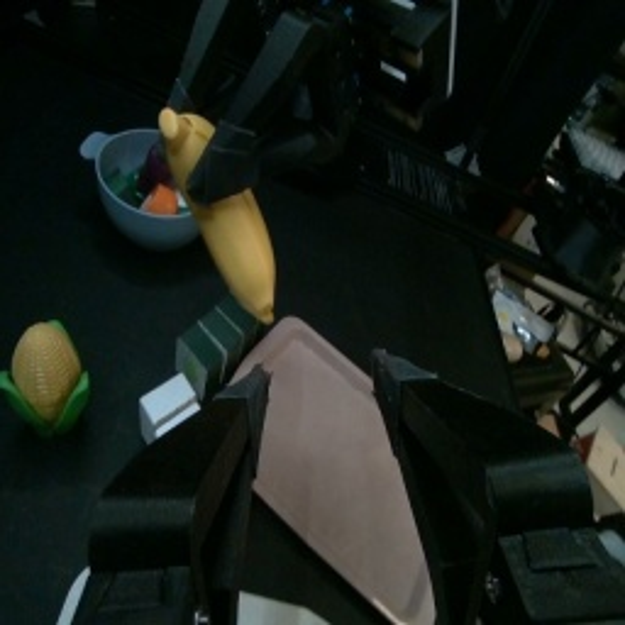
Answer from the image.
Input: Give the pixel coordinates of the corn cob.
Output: <42, 372>
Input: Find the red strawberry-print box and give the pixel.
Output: Red strawberry-print box not found
